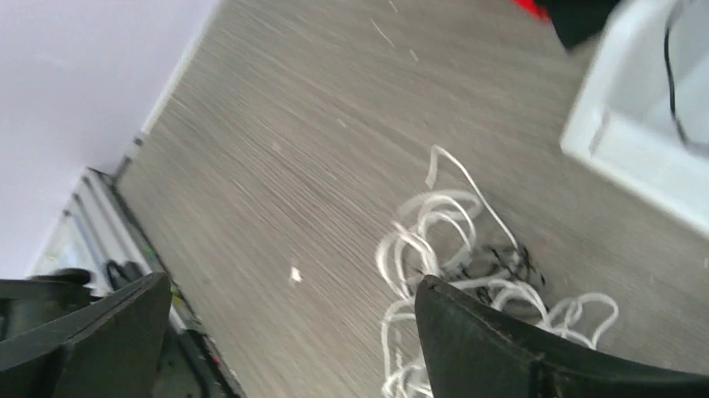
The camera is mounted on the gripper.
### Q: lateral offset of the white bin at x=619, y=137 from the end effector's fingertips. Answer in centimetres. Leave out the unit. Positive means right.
14.7

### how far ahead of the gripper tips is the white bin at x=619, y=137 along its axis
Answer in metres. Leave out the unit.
0.076

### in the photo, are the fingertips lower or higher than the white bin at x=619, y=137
lower

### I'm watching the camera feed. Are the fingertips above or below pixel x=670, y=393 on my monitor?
above

